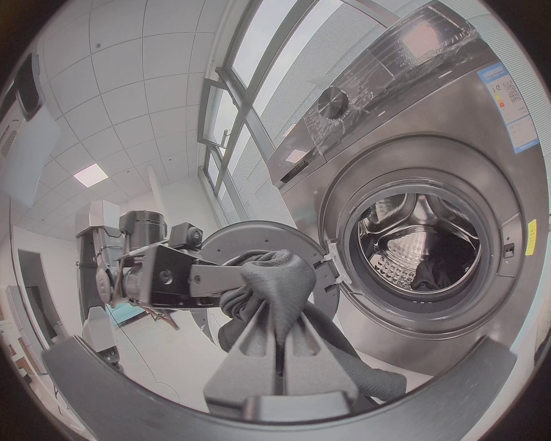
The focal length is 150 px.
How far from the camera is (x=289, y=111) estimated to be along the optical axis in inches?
46.24

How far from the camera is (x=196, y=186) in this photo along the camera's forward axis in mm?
3947

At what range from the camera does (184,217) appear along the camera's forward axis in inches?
143.57

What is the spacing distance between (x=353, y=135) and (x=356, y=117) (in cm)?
3.2

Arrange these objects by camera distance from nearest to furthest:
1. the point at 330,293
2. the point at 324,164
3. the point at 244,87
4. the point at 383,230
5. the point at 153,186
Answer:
the point at 324,164 < the point at 330,293 < the point at 383,230 < the point at 244,87 < the point at 153,186

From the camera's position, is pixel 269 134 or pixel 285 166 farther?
pixel 269 134

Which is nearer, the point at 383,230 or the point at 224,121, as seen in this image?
the point at 383,230

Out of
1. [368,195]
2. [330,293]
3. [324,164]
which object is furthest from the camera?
[330,293]

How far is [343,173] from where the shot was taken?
27.2 centimetres

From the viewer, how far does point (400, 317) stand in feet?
0.849

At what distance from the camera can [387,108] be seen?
0.153 m

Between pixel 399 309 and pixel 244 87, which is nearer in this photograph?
pixel 399 309

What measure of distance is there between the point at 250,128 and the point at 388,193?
1.620 metres

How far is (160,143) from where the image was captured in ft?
7.192

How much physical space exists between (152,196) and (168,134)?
207.7 centimetres

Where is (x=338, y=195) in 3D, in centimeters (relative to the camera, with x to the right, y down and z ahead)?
(13.5, -5.4, 30.8)

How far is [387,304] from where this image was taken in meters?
0.290

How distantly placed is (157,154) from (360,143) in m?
3.584

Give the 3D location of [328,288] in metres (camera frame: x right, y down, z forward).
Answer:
(0.139, 0.181, 0.364)

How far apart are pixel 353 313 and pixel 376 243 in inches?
12.44

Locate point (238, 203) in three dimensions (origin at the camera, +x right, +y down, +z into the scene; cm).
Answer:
(-71.8, -31.8, 275.8)

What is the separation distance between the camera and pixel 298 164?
342 millimetres

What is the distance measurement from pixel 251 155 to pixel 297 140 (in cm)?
176.9
